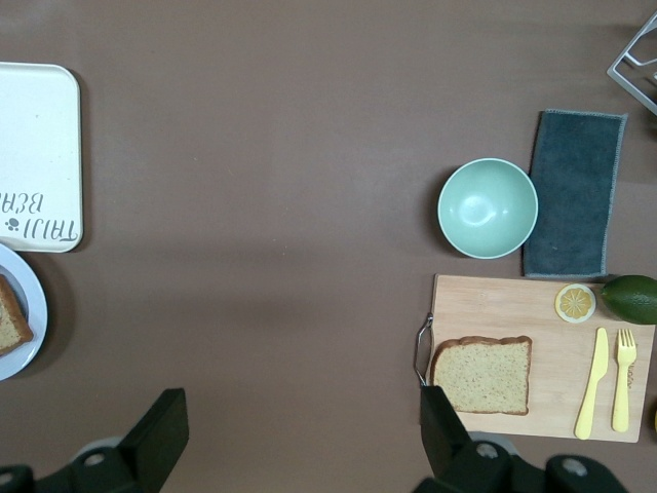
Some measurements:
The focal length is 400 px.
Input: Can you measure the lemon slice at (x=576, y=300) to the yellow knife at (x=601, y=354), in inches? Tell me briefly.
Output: Going straight from the lemon slice at (x=576, y=300) to the yellow knife at (x=601, y=354) covers 3.7 inches.
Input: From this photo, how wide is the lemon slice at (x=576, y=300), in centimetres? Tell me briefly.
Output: The width of the lemon slice at (x=576, y=300) is 6.0 centimetres.
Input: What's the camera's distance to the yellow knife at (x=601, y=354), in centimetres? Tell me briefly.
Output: From the lens, the yellow knife at (x=601, y=354) is about 58.6 centimetres away.
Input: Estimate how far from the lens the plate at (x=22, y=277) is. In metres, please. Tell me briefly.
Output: From the lens, the plate at (x=22, y=277) is about 0.566 metres away.
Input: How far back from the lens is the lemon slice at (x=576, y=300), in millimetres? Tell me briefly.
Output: The depth of the lemon slice at (x=576, y=300) is 576 millimetres.
